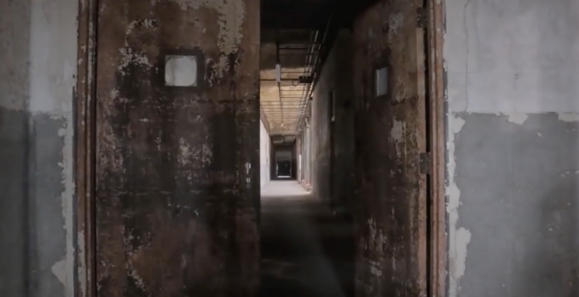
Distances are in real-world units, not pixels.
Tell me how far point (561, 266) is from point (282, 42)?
6246 mm

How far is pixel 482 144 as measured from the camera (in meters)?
2.86

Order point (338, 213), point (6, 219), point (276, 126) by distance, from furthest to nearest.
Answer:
point (276, 126) > point (338, 213) > point (6, 219)

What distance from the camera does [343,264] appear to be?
16.6 feet

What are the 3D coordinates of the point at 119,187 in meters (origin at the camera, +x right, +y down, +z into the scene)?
(-1.07, 0.25, 2.95)

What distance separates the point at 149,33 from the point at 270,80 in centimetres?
795

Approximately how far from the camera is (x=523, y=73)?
2906 mm

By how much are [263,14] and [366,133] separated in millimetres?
2964

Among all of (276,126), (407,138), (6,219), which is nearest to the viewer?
(6,219)

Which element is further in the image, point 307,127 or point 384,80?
point 307,127

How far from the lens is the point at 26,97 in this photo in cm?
273

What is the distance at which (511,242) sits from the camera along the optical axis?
285cm

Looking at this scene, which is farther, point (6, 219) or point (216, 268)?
point (216, 268)

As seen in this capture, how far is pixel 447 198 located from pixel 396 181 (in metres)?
0.36

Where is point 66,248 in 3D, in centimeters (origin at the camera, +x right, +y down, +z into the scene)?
(-133, 59, 278)

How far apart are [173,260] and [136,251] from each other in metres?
0.24

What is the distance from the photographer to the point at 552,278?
2855 millimetres

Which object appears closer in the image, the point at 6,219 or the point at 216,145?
the point at 6,219

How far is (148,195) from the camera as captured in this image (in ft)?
9.77

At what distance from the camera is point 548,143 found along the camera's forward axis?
2891 millimetres

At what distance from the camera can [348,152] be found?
7840 millimetres

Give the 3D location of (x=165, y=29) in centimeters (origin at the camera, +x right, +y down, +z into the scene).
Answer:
(-81, -78, 303)

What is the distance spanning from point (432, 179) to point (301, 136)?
734 inches
